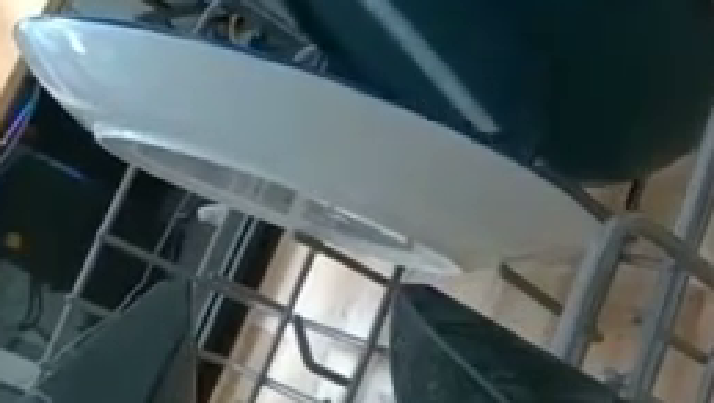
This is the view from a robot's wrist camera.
Estimate the distance that separates pixel <425, 277> and pixel <141, 368>. A string stretched from pixel <425, 277> to pixel <141, 368> would measure 34.4 centimetres.
From the camera's point of view, is pixel <139, 379> or pixel <17, 230> farther away? Seen from the camera, of pixel <17, 230> and pixel <139, 379> the further one is pixel <17, 230>.
Q: distance between pixel <572, 67> and pixel <139, 379>? In the real scene, pixel <572, 67> and pixel <139, 379> are separated by 18.2 centimetres, point to point.
Can you tell me which is farther away, pixel <373, 296> or pixel <572, 67>? In terms of distance to the camera, between pixel <373, 296> and pixel <572, 67> the larger belongs to pixel <373, 296>.
